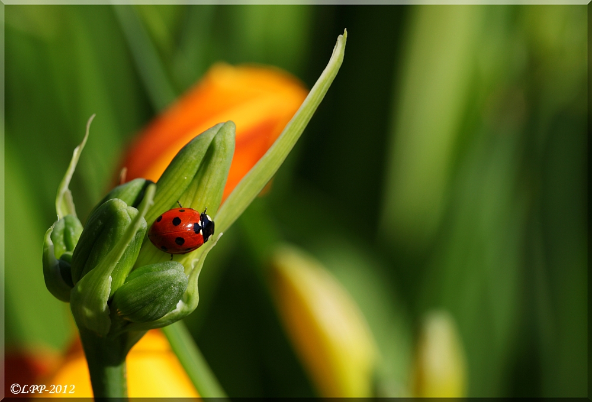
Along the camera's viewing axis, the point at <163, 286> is 7.9 cm out.
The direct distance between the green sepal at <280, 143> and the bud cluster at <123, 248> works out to 1.9 cm.
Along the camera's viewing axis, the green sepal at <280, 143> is 8.1 cm out.
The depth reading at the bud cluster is 7.6 cm.
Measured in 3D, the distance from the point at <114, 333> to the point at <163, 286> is 0.8 cm.
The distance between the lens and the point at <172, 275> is 7.9 cm.
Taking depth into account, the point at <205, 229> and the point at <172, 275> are 0.9 cm apart.
